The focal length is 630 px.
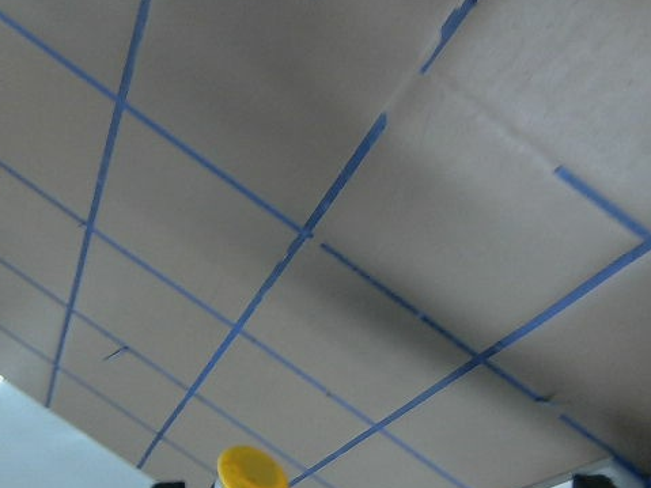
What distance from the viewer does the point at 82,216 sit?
85.0cm

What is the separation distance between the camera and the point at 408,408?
0.818 m

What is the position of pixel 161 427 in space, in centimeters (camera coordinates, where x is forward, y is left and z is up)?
(118.3, 31.0, -34.6)

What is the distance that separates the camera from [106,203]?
80.6 centimetres

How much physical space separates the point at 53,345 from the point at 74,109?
0.588 metres

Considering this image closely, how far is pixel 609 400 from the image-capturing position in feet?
2.157

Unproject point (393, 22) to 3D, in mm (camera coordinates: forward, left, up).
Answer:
(500, -53, 173)

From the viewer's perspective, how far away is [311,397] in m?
0.897

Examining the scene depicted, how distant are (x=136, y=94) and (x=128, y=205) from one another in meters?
0.173

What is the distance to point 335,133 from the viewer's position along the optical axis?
590mm

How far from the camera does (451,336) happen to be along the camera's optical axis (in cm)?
69.6

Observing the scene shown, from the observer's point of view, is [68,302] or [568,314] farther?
[68,302]

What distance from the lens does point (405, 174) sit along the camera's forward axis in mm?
586

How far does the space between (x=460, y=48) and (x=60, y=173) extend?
21.48 inches

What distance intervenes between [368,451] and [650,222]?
1.850 feet

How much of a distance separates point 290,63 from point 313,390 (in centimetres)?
48.9

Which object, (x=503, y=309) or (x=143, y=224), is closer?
(x=503, y=309)

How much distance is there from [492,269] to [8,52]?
1.872ft

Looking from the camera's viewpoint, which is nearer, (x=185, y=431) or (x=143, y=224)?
(x=143, y=224)

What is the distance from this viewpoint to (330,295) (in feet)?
2.420

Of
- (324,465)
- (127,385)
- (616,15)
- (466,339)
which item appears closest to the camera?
(616,15)

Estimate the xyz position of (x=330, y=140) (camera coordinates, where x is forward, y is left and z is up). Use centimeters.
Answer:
(59.6, -0.5, 9.7)

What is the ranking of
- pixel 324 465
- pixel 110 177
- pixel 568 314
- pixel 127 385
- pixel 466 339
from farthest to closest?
pixel 127 385 → pixel 324 465 → pixel 110 177 → pixel 466 339 → pixel 568 314
